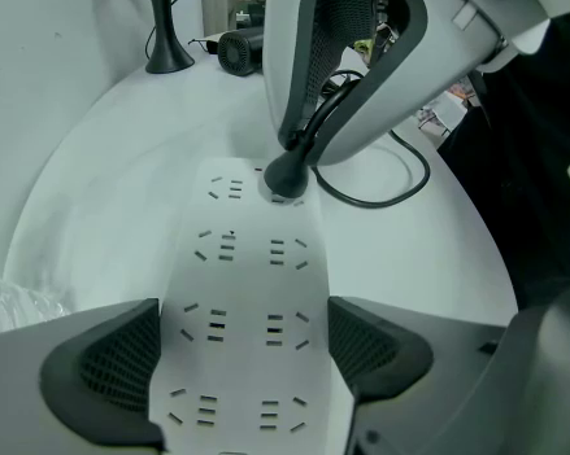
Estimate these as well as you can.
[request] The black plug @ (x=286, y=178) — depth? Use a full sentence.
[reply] From the lens, the black plug @ (x=286, y=178) is about 11.9 centimetres away.
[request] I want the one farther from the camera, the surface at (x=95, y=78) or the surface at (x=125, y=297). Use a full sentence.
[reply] Measured from the camera, the farther of the surface at (x=95, y=78) and the surface at (x=125, y=297) is the surface at (x=95, y=78).
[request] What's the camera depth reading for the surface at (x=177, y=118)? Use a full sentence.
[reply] The distance from the camera to the surface at (x=177, y=118) is 19.0 centimetres.
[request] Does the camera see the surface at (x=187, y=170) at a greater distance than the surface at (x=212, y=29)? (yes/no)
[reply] no
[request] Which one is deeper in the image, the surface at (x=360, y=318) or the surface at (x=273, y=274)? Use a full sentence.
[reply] Of the surface at (x=273, y=274) and the surface at (x=360, y=318), the camera is farther from the surface at (x=273, y=274).
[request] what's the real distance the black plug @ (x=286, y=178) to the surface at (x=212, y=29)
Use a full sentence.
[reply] The real-world distance between the black plug @ (x=286, y=178) and the surface at (x=212, y=29) is approximately 120.6 centimetres.
